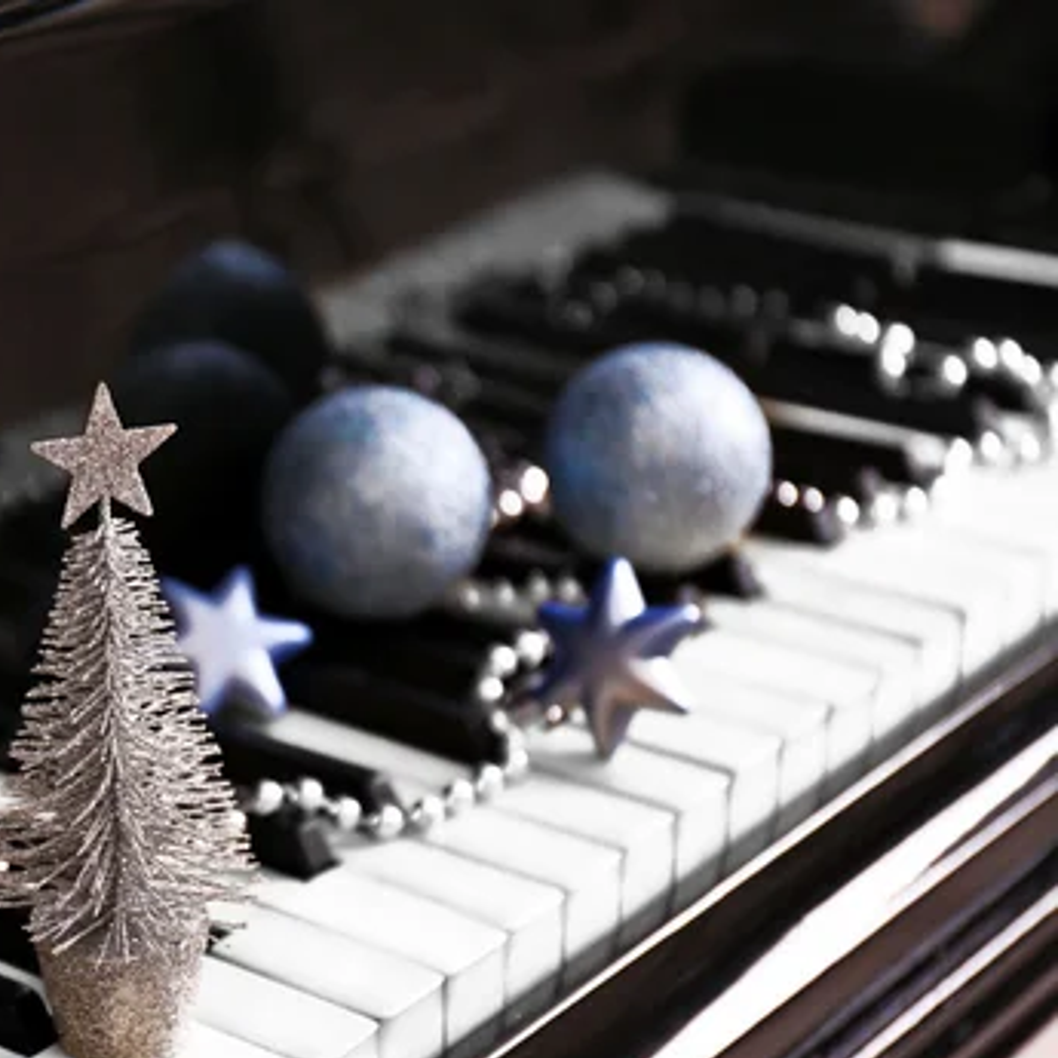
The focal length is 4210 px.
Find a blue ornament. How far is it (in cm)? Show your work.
Pixel: (375, 504)
Endpoints: (341, 614), (409, 394)
Size in the image = √((409 - 341)² + (614 - 394)²) = 230 px
Physical size ≈ 3.8 cm
Depth = focal length · physical size / size in the image = 4210 · 3.8 / 230 = 69.6 cm
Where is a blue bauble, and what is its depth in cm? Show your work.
Pixel: (203, 449)
Endpoints: (200, 341), (203, 584)
Size in the image = √((203 - 200)² + (584 - 341)²) = 243 px
Physical size ≈ 4.1 cm
Depth = focal length · physical size / size in the image = 4210 · 4.1 / 243 = 71.0 cm
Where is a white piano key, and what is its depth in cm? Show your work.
Pixel: (906, 584)
Endpoints: (749, 541), (1007, 621)
Size in the image = √((1007 - 749)² + (621 - 541)²) = 270 px
Physical size ≈ 4.6 cm
Depth = focal length · physical size / size in the image = 4210 · 4.6 / 270 = 71.7 cm
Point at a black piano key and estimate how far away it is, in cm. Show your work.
Pixel: (728, 345)
Endpoints: (470, 295), (998, 418)
Size in the image = √((998 - 470)² + (418 - 295)²) = 542 px
Physical size ≈ 10.4 cm
Depth = focal length · physical size / size in the image = 4210 · 10.4 / 542 = 80.8 cm
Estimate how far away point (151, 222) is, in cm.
70.2
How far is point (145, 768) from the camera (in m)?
0.57
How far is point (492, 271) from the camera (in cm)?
79.8
